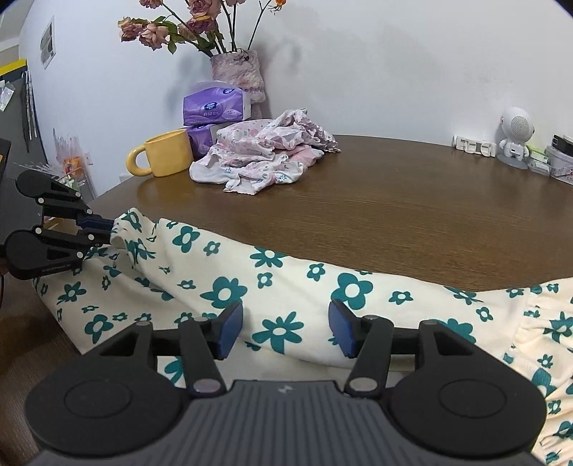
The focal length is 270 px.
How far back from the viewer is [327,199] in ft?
1.042

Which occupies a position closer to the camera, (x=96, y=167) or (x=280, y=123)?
(x=280, y=123)

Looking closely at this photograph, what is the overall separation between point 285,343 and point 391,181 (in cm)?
28.9

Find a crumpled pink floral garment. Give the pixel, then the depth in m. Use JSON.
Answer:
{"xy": [265, 154], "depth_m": 0.386}

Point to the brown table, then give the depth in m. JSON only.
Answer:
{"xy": [394, 186], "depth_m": 0.337}

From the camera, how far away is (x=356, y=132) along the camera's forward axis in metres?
0.617

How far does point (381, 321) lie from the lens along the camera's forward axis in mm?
91

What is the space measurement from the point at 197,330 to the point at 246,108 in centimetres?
55.5

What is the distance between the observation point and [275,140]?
15.67 inches

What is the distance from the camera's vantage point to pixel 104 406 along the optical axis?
40 mm

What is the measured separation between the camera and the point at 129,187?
477mm

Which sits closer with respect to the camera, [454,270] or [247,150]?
[454,270]

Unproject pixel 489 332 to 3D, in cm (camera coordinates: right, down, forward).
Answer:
(11.3, 4.9, 11.1)

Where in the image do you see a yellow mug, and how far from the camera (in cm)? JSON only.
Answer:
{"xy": [167, 152], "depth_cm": 46.8}

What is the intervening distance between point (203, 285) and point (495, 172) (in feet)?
1.675

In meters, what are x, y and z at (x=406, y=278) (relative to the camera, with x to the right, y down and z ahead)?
(0.082, 0.024, 0.170)

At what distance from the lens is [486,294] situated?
0.462ft

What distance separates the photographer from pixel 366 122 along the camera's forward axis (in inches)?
23.36

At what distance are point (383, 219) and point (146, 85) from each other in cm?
102.8

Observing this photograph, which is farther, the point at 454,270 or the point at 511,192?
the point at 511,192
